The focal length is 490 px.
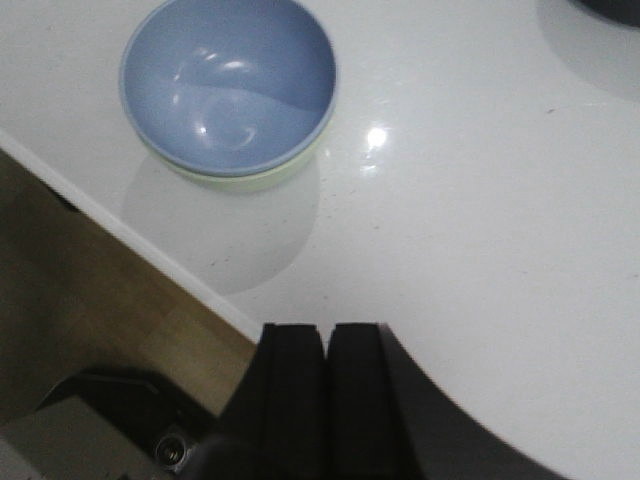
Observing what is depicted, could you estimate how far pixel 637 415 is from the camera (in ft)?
1.004

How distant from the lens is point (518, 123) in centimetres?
38.6

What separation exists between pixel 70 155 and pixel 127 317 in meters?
0.829

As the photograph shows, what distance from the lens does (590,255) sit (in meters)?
0.345

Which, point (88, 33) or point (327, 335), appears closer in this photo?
point (327, 335)

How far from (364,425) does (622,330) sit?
0.312 metres

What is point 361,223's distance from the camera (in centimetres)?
35.3

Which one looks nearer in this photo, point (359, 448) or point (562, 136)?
point (359, 448)

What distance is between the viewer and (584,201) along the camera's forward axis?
14.20 inches

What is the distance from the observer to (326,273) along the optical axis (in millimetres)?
339

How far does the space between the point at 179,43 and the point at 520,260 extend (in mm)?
278

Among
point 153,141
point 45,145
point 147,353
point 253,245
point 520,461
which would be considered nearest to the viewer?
point 520,461

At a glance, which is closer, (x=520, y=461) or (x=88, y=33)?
(x=520, y=461)

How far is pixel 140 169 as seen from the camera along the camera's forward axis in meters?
0.368

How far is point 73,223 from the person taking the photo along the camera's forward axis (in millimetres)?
1205

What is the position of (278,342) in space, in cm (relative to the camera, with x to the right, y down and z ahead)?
(-0.8, 2.4, 10.2)

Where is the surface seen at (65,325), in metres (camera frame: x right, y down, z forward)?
(-0.564, 0.218, 1.114)

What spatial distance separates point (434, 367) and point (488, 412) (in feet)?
0.133

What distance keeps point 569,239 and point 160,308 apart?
96.1 centimetres

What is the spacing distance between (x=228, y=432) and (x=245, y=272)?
0.863ft

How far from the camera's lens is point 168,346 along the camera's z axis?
109.7cm

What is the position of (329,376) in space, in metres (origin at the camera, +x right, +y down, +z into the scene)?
(0.003, 0.029, 0.097)

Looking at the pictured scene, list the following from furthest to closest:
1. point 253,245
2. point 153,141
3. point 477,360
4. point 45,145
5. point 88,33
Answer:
point 88,33, point 45,145, point 253,245, point 477,360, point 153,141
